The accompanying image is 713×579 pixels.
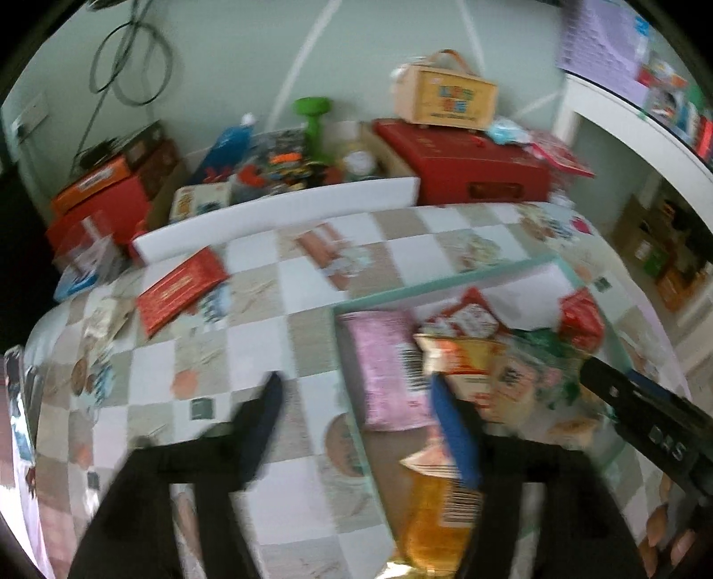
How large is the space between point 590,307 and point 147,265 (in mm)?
544

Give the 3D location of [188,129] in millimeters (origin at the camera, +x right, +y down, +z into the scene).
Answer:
(-355, -377, 413)

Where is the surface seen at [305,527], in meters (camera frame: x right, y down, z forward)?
(-0.036, 0.159, 0.147)

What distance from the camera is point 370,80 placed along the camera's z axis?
435 millimetres

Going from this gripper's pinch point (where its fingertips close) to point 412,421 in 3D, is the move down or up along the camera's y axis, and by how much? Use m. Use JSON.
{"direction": "down", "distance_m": 0.041}

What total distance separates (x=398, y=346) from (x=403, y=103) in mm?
526

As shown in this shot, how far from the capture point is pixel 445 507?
0.374 feet

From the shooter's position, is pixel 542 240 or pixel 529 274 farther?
pixel 542 240

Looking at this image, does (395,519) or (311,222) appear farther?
(311,222)

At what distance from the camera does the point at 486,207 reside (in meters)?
0.353

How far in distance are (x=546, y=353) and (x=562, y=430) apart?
0.227 ft

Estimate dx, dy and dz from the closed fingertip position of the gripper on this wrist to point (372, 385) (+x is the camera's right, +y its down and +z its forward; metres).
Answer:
(0.012, 0.019, 0.050)

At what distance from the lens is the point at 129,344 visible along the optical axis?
0.226 metres

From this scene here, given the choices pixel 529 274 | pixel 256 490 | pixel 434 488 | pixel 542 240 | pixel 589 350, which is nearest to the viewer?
pixel 434 488

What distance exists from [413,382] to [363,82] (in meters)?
0.587

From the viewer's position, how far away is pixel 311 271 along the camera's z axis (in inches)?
10.98

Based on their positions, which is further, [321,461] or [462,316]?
[462,316]

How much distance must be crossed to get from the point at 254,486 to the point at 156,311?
0.203 meters

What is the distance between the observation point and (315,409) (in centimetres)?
20.3

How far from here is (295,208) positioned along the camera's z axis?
1.068ft

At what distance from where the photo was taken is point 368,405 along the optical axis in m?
0.179

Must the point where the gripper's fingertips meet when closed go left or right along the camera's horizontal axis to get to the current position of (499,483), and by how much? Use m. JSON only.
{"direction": "right", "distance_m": 0.034}

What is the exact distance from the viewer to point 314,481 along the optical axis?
0.555 feet

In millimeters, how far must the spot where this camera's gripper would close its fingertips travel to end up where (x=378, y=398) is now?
52

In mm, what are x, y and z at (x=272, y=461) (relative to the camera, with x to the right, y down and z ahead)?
(-62, 117, 177)

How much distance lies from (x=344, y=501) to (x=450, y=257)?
0.865ft

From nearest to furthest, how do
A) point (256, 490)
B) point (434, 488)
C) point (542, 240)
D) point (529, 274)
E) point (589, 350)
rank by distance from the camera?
point (434, 488) → point (256, 490) → point (589, 350) → point (529, 274) → point (542, 240)
